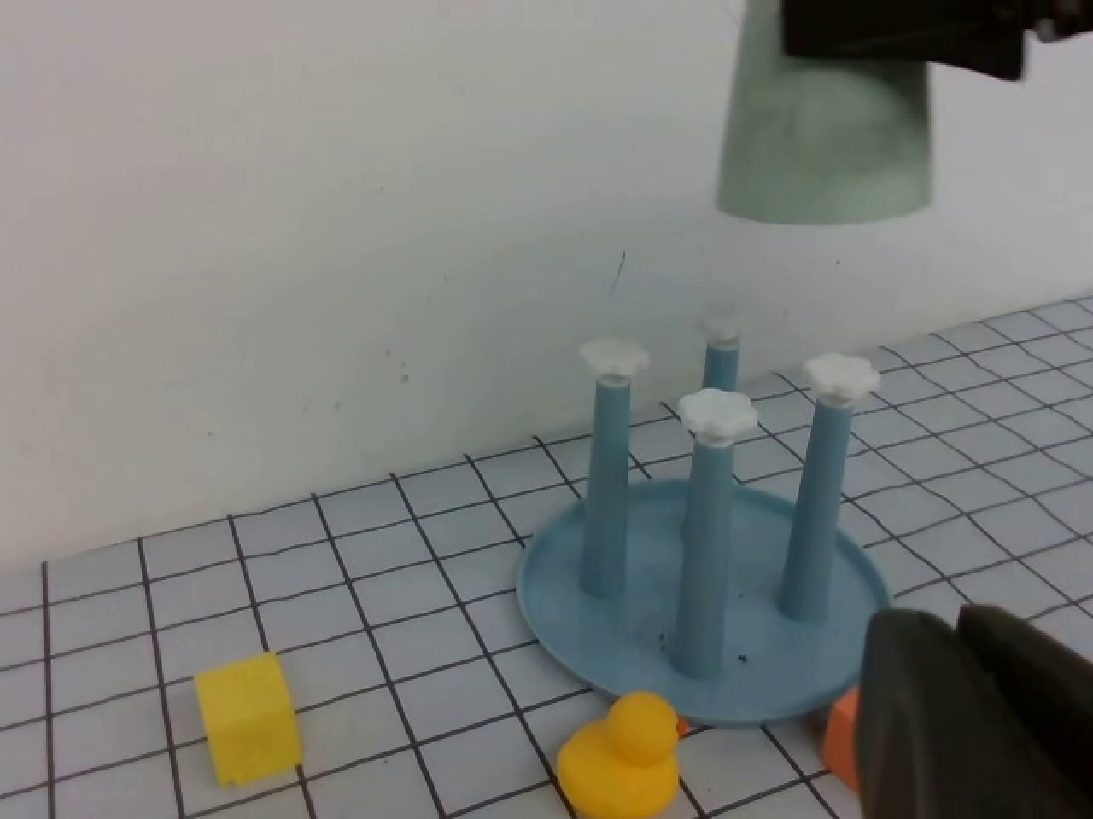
Question: In pixel coordinates, is x of the yellow duck near (617, 766) minus x of the yellow cube near (248, 715) negative or positive?
Answer: Positive

Question: If a robot told to pick up whichever of the yellow cube near (248, 715) or the yellow duck near (617, 766) is on the right grabbed the wrong one, which did it grab?
Answer: The yellow cube

